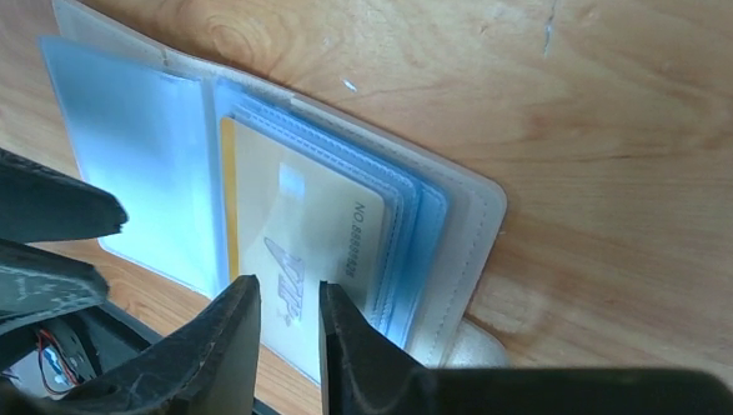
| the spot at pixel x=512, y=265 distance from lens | 12.4 cm |
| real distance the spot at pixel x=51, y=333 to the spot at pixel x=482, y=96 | 40.4 cm |
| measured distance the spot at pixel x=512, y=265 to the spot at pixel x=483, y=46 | 4.9 cm |
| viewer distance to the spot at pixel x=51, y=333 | 38.8 cm |
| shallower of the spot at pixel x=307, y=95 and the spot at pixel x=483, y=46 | The spot at pixel x=483, y=46 |
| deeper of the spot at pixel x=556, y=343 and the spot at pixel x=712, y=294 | The spot at pixel x=556, y=343 |
